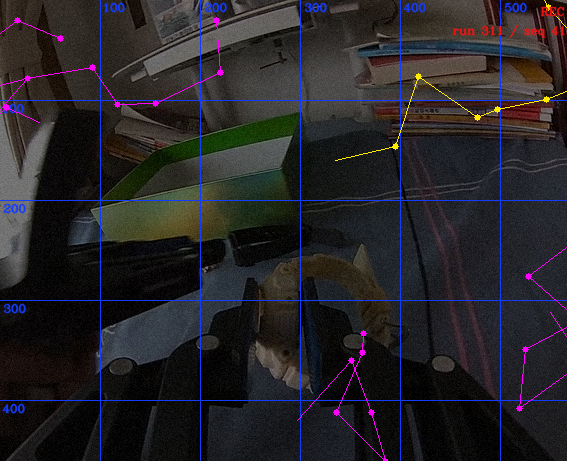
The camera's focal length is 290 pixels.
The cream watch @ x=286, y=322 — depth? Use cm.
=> 11.1
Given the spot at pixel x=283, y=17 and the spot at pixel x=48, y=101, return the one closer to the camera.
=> spot at pixel x=283, y=17
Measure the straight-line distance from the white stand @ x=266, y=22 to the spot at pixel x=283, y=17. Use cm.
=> 2.2
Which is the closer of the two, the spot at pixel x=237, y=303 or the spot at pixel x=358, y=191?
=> spot at pixel x=237, y=303
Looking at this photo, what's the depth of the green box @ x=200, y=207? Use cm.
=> 30.1
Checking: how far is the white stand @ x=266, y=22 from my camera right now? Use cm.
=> 29.3
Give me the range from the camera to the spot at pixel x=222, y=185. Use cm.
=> 28.0
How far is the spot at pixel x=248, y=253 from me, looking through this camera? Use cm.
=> 26.6
